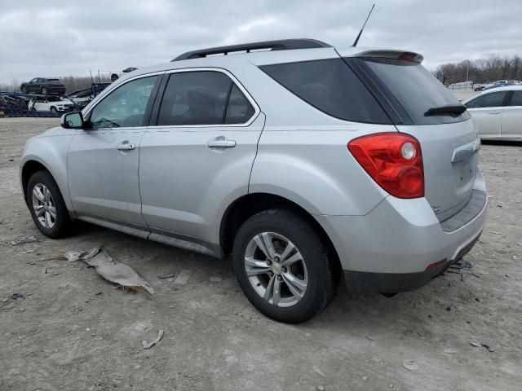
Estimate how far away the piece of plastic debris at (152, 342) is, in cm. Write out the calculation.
Edges: (142, 347), (164, 333)
Real span: about 16.5 cm
Span in pixels = sqrt((164 - 142)^2 + (347 - 333)^2) = 26 px
Focal length: about 440 px
Depth = focal length * real span / span in pixels = 440 * 16.5 / 26 = 279.2 cm
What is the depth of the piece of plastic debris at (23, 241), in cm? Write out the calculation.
Edges: (10, 243), (38, 238)
Real span: about 30.3 cm
Span in pixels = sqrt((38 - 10)^2 + (243 - 238)^2) = 28 px
Depth = focal length * real span / span in pixels = 440 * 30.3 / 28 = 476.1 cm
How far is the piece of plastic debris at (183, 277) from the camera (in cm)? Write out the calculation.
Edges: (188, 269), (178, 284)
Real span: about 15.7 cm
Span in pixels = sqrt((188 - 178)^2 + (284 - 269)^2) = 18 px
Depth = focal length * real span / span in pixels = 440 * 15.7 / 18 = 383.8 cm
